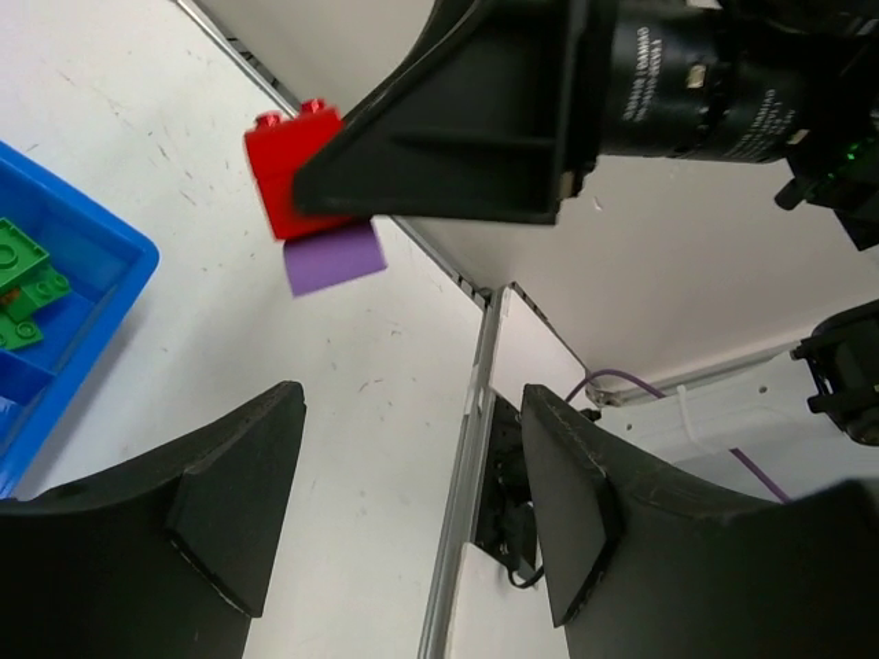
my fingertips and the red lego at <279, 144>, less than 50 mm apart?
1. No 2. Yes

1

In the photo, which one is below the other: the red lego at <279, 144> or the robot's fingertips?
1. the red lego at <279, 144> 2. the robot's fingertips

2

